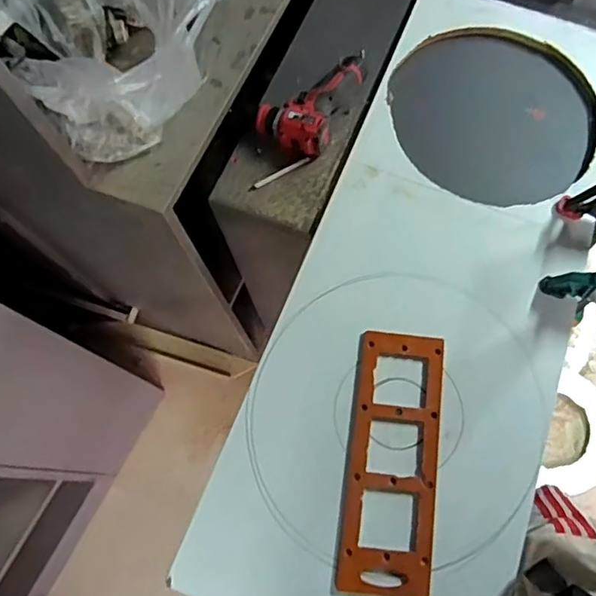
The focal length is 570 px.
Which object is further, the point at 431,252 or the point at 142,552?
the point at 142,552

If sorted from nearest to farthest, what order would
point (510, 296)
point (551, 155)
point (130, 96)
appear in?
point (130, 96) < point (510, 296) < point (551, 155)

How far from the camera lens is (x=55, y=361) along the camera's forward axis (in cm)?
110.9

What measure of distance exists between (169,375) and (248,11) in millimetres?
932

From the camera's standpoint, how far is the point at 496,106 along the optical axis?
91.7 centimetres

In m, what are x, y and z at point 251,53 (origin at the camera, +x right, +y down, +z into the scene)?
(-0.064, -0.363, 0.849)

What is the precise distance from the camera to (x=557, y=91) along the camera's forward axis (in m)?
0.893

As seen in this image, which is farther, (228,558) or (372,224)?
(372,224)

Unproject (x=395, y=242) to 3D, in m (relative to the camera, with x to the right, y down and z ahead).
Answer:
(0.144, -0.080, 0.810)

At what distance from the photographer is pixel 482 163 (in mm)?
914

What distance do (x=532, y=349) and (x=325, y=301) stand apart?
28.8 cm

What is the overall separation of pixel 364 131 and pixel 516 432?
1.657 feet

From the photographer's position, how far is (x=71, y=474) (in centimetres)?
127.1

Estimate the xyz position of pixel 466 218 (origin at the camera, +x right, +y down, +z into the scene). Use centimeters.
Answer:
(25.4, -11.8, 81.7)

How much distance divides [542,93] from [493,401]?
1.752 feet

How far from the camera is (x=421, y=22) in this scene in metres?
0.947

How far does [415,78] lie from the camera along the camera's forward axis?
943 mm

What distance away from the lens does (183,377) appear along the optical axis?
4.965 ft

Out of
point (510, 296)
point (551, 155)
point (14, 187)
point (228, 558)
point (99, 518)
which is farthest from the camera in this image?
point (99, 518)

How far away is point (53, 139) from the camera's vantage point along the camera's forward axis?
0.718 meters

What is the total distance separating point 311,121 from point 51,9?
0.362 metres

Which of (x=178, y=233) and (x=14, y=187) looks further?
(x=14, y=187)

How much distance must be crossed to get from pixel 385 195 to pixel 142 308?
2.622 feet
